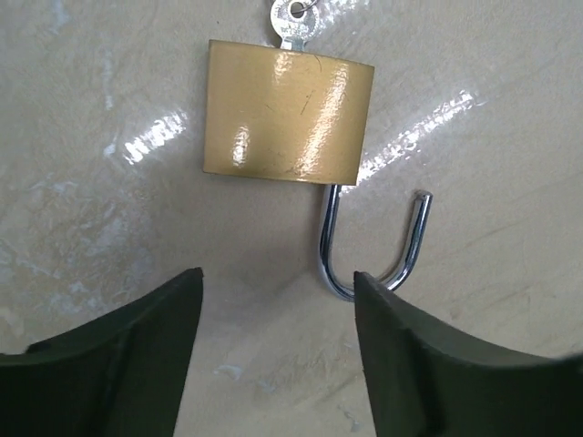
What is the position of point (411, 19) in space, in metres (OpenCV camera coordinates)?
(0.050, -0.089, 0.154)

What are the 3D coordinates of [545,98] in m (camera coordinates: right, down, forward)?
(0.124, -0.061, 0.176)

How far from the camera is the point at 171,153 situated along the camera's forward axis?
15.3cm

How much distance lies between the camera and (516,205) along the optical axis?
189 mm

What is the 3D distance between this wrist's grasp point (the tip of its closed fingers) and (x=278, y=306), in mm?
38

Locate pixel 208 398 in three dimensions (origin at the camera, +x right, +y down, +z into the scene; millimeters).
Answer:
(-48, 95, 189)

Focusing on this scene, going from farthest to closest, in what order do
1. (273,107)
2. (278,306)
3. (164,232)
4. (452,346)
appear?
1. (278,306)
2. (164,232)
3. (273,107)
4. (452,346)

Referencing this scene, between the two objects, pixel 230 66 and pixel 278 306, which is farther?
pixel 278 306

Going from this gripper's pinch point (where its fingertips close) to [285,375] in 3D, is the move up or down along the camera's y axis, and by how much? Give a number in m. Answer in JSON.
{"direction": "down", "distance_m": 0.060}

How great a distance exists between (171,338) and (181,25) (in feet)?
0.389

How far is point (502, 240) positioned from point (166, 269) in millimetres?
177

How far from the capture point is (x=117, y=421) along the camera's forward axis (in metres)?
0.077

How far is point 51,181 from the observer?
14.7cm

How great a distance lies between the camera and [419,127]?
168 millimetres

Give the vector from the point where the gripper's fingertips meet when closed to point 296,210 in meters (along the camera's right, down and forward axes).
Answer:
(0.008, -0.029, 0.021)

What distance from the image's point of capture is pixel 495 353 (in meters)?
0.070

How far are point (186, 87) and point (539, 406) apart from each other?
150 mm

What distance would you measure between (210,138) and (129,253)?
0.222 ft

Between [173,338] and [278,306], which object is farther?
[278,306]

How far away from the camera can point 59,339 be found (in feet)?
0.261

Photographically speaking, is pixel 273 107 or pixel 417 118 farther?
pixel 417 118

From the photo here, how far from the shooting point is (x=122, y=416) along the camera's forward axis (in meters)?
0.079

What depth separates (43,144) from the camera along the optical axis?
0.469 ft

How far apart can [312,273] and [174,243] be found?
0.068 metres

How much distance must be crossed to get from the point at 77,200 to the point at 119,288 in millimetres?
44

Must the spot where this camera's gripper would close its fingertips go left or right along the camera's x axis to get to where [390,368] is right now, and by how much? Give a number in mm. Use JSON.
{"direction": "right", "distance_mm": 33}

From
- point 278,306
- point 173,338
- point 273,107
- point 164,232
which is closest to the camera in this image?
point 173,338
